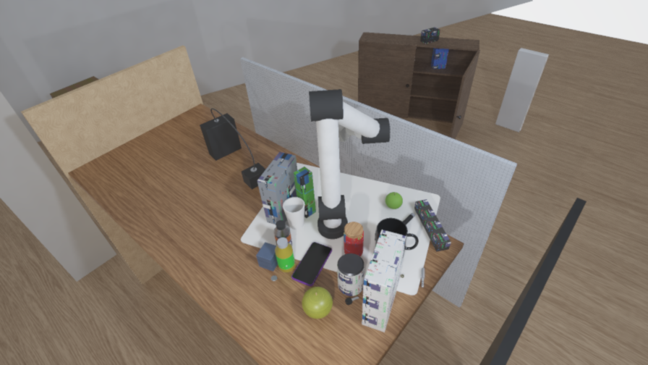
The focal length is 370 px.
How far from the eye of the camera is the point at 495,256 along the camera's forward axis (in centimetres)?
212.8

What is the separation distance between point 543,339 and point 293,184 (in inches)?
56.96

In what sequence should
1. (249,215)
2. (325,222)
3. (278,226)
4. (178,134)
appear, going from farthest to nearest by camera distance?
(178,134)
(249,215)
(325,222)
(278,226)

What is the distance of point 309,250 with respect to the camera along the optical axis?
1.185 meters

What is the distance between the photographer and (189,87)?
180.7cm

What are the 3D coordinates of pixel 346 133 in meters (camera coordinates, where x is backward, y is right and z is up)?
(-1.286, 0.078, 0.168)

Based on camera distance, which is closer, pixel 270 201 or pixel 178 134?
pixel 270 201

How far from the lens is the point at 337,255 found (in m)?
1.176

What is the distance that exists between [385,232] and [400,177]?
0.753 m

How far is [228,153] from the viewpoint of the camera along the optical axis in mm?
1571

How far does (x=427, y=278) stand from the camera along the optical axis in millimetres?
1102

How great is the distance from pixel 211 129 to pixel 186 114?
1.494 feet

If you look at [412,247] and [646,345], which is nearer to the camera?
[412,247]

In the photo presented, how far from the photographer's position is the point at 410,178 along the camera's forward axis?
1.631 metres

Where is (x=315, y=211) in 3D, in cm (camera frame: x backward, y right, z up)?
(-131.0, -2.9, -10.2)

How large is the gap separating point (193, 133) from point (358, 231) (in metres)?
0.994

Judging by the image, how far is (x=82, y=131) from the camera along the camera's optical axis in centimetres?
152.2
